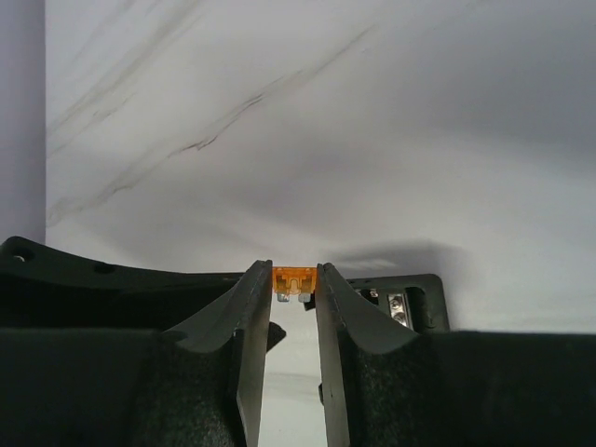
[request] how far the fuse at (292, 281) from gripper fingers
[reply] 5 millimetres
